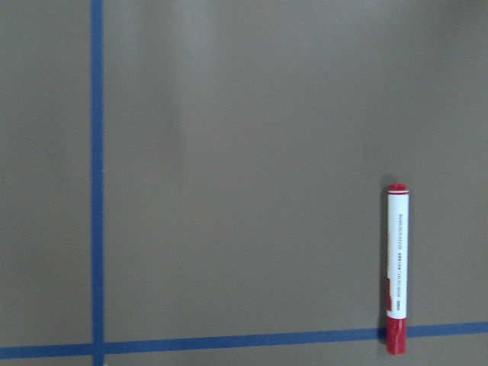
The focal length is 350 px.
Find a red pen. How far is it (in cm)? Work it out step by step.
Location: (399, 191)
Opposite edges: (388, 269), (407, 269)
Apparent size = 407 - 388 = 19 px
Real size ≈ 1.5 cm
Depth = focal length * real size / apparent size = 350 * 1.5 / 19 = 27.6 cm
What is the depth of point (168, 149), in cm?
29.6
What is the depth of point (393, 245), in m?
0.299
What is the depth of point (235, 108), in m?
0.300
